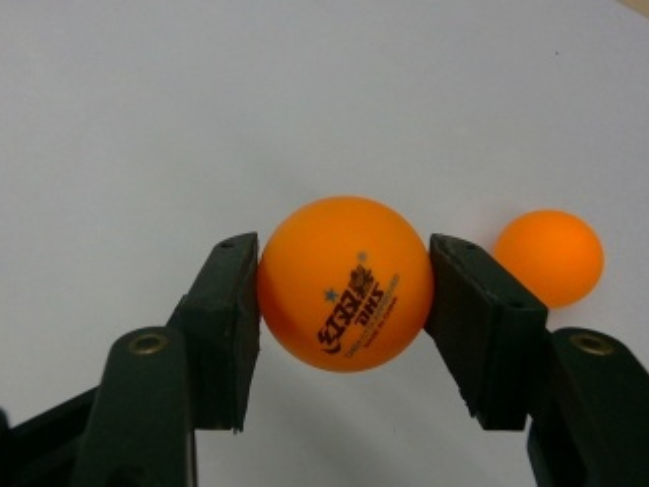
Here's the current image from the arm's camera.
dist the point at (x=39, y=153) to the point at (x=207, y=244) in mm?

88

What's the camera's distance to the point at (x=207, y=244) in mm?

185

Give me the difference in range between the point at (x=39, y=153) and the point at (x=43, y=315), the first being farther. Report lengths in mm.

26

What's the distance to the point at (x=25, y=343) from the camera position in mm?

160

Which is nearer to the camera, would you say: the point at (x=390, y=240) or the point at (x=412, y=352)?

point at (x=390, y=240)

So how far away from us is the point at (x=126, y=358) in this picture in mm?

63

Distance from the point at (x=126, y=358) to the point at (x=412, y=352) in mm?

135

